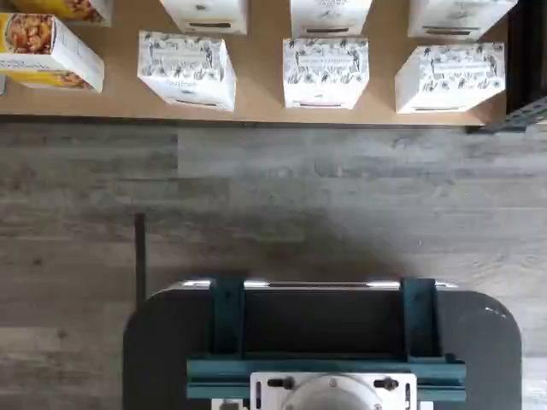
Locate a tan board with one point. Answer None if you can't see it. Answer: x=257, y=95
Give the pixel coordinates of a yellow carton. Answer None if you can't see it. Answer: x=47, y=51
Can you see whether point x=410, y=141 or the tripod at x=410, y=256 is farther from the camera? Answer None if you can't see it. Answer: None
